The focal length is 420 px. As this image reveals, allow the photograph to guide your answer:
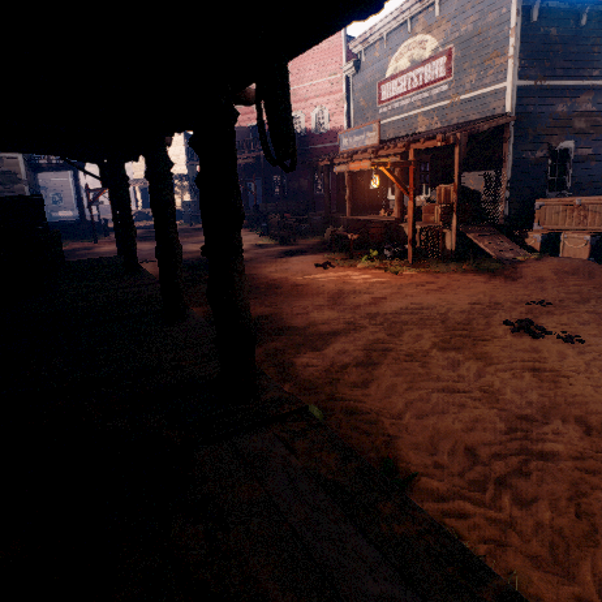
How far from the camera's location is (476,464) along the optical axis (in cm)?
402

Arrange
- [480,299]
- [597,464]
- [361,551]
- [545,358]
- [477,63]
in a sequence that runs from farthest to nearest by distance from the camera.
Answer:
1. [477,63]
2. [480,299]
3. [545,358]
4. [597,464]
5. [361,551]

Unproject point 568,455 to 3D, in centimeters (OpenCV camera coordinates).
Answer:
(249, 143, 410)

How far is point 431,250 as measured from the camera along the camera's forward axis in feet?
44.2

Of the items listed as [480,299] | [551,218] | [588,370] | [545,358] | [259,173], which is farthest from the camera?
[259,173]

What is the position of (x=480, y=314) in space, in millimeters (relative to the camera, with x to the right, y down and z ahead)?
(3383, 242, 8116)

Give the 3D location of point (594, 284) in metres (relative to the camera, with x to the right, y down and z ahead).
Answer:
(6.51, -0.38, 9.63)

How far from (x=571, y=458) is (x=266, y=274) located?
31.3ft

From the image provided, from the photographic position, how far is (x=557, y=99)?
41.6ft

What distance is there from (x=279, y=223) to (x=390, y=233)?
7744 mm

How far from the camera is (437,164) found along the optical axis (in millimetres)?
15484

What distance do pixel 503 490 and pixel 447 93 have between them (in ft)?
46.9

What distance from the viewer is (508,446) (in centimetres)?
425

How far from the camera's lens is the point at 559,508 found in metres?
3.48

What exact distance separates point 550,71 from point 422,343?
10.7 meters

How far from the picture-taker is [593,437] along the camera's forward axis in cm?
434

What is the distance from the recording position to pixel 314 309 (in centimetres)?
891

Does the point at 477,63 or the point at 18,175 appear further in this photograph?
the point at 18,175

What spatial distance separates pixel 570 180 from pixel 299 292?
9.80 meters

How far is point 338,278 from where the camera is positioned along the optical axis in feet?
38.1

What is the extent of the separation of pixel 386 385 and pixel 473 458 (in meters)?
1.57

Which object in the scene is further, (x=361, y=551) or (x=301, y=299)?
(x=301, y=299)

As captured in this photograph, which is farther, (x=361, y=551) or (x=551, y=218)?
(x=551, y=218)
